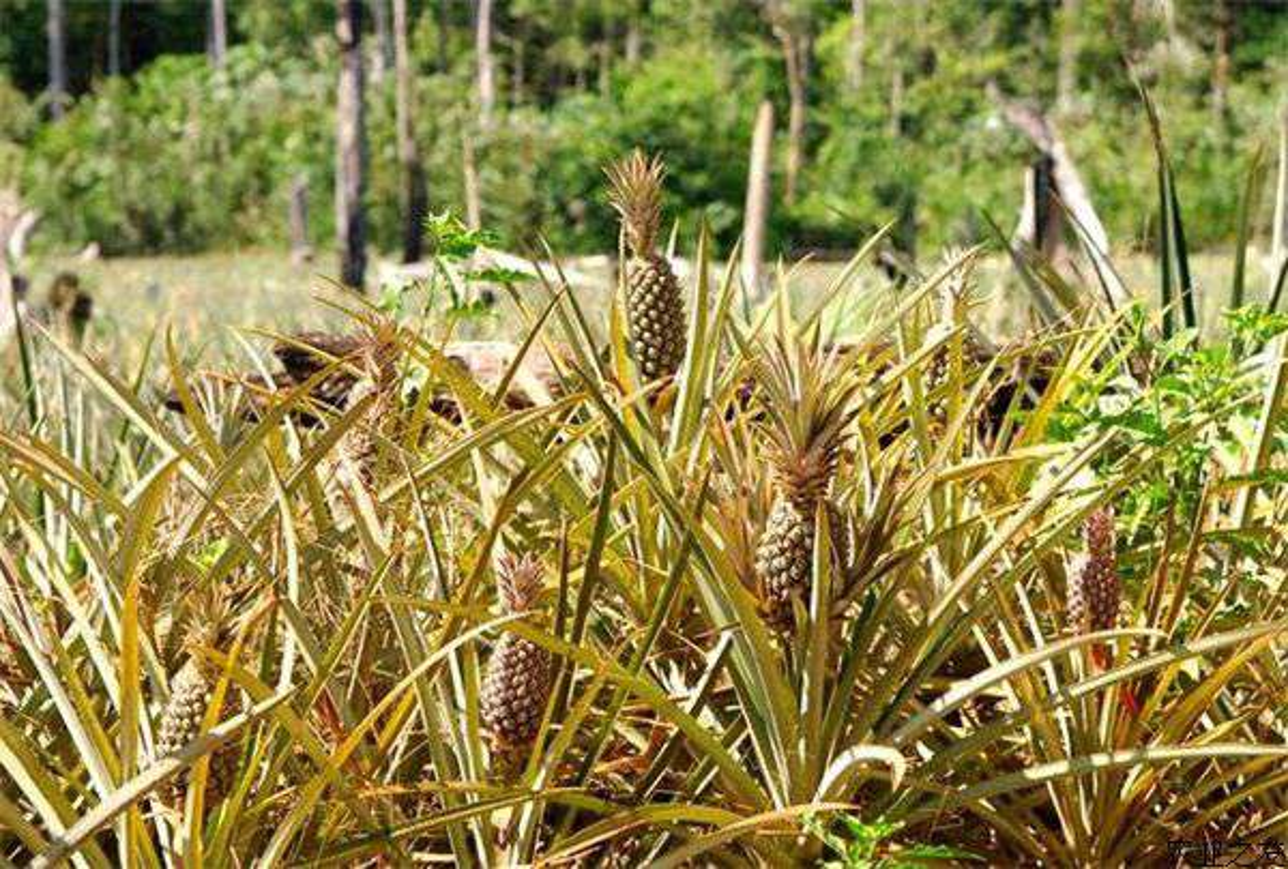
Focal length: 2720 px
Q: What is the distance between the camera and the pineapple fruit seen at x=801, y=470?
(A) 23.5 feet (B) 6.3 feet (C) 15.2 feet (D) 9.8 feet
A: D
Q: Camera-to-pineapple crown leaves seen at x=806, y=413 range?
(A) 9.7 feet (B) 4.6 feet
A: A
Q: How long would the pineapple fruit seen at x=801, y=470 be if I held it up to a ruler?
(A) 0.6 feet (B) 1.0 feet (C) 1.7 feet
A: B
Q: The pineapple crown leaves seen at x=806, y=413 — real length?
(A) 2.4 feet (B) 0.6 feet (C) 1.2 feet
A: B
